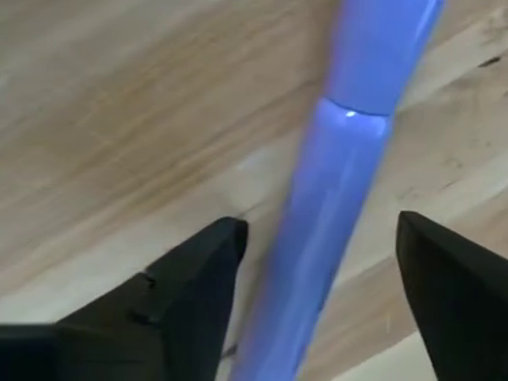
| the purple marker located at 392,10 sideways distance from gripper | right 1.0 cm |
